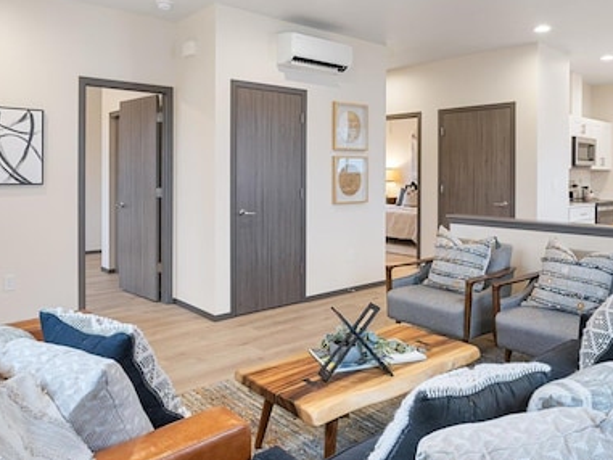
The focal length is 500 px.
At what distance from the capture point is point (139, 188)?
207 inches

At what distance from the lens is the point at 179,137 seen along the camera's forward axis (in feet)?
15.5

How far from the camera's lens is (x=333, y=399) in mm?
2034

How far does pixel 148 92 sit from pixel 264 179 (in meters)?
1.37

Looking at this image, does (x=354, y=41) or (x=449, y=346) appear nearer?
(x=449, y=346)

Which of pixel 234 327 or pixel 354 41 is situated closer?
pixel 234 327

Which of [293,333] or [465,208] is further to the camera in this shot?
[465,208]

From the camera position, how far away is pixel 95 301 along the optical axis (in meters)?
5.12

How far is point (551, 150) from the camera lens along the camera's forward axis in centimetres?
575

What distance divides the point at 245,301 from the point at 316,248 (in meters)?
0.95

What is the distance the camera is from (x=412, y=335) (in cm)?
284

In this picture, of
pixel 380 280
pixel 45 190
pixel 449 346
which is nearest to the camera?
pixel 449 346

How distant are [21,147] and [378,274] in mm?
3755

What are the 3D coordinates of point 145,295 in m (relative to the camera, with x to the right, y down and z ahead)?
(-1.65, 0.65, 5.24)

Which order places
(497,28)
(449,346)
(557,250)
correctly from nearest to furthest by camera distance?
(449,346) → (557,250) → (497,28)

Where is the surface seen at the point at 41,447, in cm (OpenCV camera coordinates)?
(-59, 48, 118)

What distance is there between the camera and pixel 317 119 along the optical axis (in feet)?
16.4

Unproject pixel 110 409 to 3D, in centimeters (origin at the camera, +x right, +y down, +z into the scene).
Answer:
(-51, 46, 135)

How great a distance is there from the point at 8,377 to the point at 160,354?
2.36 meters

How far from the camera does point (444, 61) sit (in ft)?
20.6

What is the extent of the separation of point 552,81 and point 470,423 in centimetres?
564

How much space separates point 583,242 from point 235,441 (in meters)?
3.10

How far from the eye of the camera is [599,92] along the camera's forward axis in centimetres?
820
